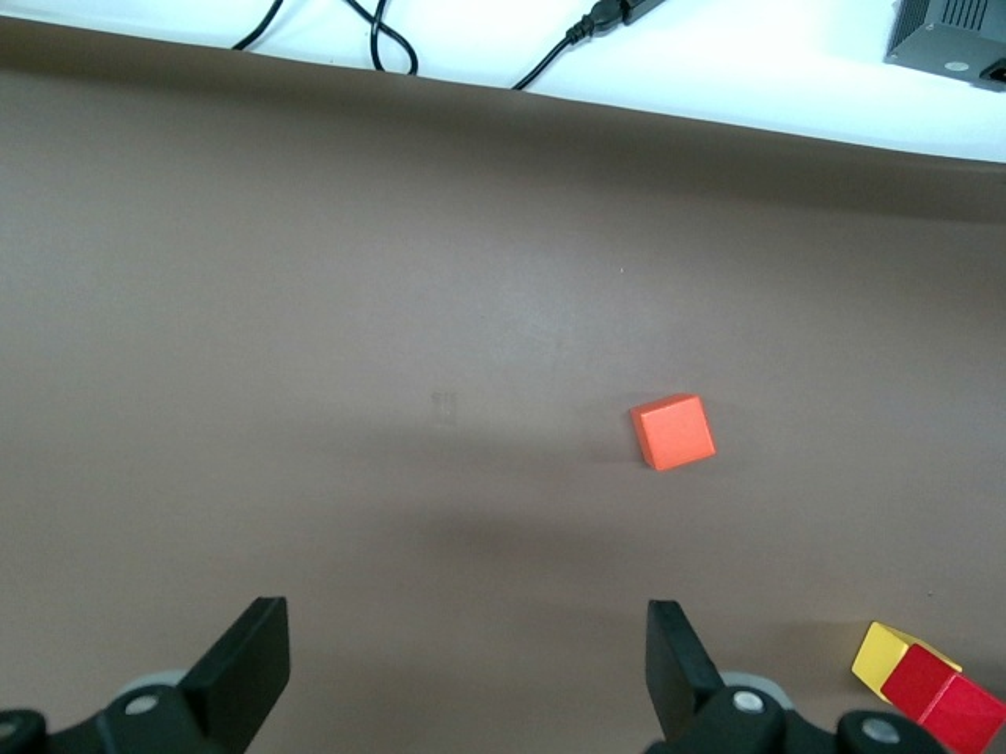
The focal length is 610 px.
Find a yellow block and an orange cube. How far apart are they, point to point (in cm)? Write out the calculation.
Yellow block: at (885, 644), depth ≈ 51.0 cm
Orange cube: at (671, 428), depth ≈ 48.1 cm
Difference in the image plane ≈ 26.5 cm
Depth difference = 51.0 − 48.1 = 2.9 cm
Total distance = √(difference in the image plane² + depth difference²) = √(26.5² + 2.9²) = 26.7 cm
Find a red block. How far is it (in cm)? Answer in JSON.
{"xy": [923, 687], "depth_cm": 45.5}
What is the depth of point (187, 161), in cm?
53.0
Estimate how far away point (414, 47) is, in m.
0.54
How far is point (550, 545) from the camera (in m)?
0.53
